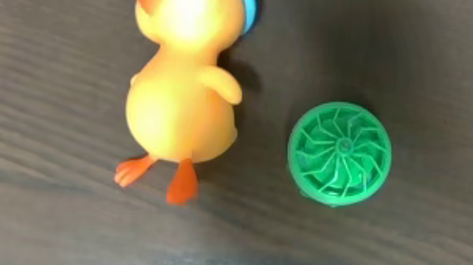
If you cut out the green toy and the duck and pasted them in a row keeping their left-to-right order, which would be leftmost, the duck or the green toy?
the duck

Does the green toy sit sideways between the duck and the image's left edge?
no

